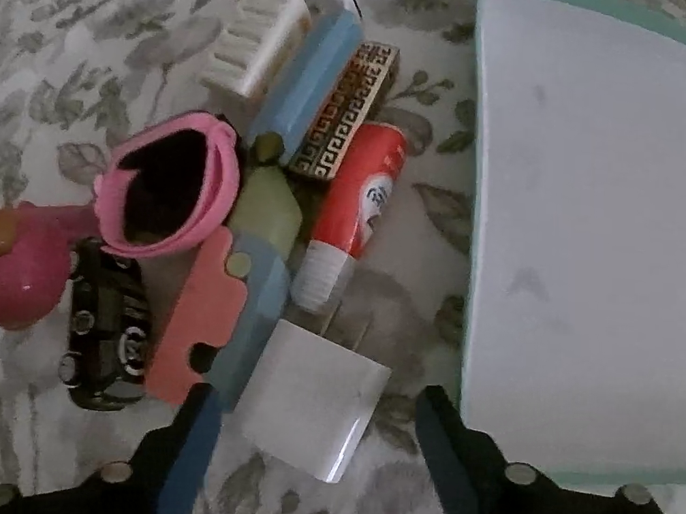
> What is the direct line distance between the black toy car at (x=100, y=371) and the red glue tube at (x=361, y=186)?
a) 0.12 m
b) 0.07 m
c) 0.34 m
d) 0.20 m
a)
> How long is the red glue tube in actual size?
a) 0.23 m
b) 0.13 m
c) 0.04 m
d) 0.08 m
d)
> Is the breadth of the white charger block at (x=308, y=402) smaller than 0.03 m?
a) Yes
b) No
b)
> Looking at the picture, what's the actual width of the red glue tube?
0.02 m
